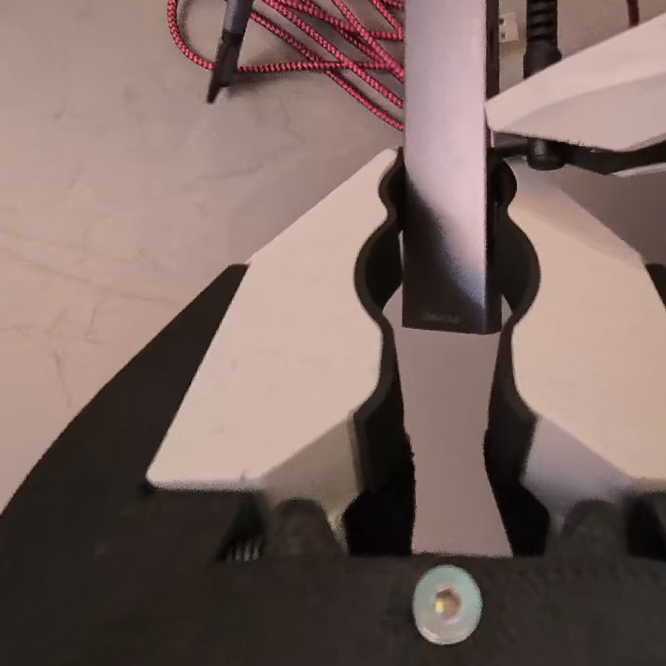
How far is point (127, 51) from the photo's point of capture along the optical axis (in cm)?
26.0

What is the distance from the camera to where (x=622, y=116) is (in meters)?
0.08

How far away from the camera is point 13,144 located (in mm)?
278

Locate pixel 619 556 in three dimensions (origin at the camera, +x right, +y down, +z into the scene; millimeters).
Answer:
(29, 22, 57)

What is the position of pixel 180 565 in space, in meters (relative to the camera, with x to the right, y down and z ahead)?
(-0.013, 0.021, 0.066)

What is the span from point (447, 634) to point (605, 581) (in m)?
0.02

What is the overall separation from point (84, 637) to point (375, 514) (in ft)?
0.74

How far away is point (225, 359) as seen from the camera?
0.08 m

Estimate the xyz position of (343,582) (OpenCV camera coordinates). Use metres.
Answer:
(0.002, 0.021, 0.057)

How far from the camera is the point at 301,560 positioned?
5.9 centimetres

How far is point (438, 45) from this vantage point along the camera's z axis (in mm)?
110

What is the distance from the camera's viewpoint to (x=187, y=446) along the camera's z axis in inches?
2.98

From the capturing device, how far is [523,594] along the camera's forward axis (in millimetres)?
53

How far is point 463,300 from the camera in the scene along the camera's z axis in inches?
4.48
